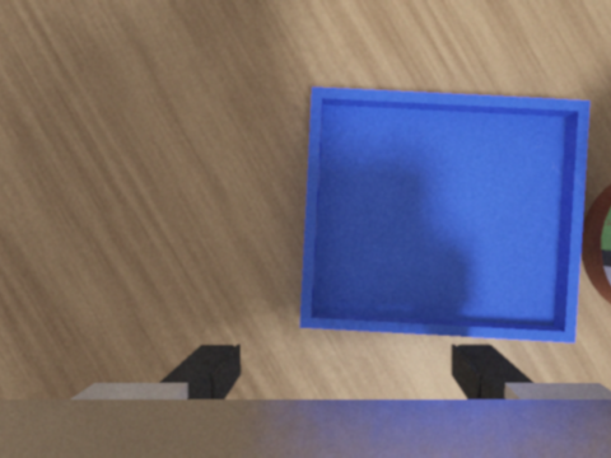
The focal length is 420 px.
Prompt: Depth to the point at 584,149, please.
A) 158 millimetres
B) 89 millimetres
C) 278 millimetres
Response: A) 158 millimetres

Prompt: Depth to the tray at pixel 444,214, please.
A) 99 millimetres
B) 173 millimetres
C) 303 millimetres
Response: B) 173 millimetres

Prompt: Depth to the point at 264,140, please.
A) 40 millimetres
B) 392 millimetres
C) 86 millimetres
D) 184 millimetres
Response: D) 184 millimetres

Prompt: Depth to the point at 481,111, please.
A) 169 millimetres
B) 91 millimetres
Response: A) 169 millimetres

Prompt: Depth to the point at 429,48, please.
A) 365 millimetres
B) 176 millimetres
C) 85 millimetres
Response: B) 176 millimetres

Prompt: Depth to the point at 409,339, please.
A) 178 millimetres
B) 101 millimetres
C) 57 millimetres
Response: A) 178 millimetres

